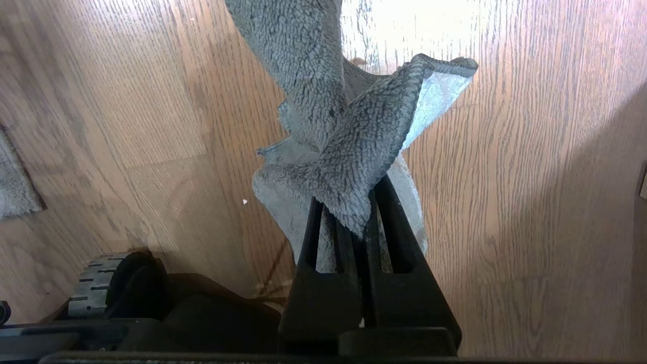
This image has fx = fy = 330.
Would you say the surface at 78,121 sits under 30 centimeters away from the camera? Answer in JSON.
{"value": false}
distance the surface at 83,237 and the surface at 78,121
Give it in centimetres. Answer in JSON.
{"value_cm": 19.5}
What's the depth to the surface at 83,237, in centimetres? Answer in JSON.
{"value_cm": 52.0}
How far into the scene is the surface at 131,277, counting from the camera, in centimetres? Answer in JSON.
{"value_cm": 46.1}
